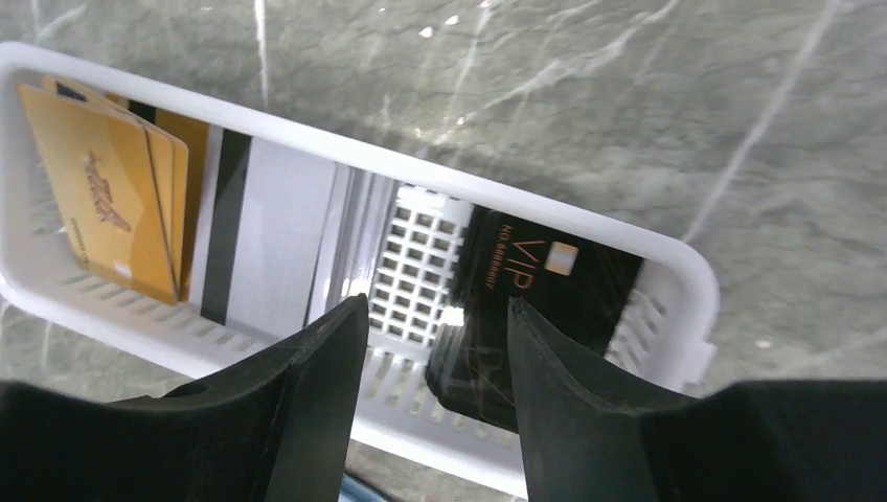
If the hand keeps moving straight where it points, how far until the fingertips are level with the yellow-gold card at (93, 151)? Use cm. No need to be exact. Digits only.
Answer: 5
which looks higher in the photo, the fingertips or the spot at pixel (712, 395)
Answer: the fingertips
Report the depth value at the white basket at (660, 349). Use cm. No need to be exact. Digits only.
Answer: 16
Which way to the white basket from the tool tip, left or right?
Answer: right
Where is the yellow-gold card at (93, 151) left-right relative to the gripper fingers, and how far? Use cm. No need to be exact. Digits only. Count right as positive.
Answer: -13
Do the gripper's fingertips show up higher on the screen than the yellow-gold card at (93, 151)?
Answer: no
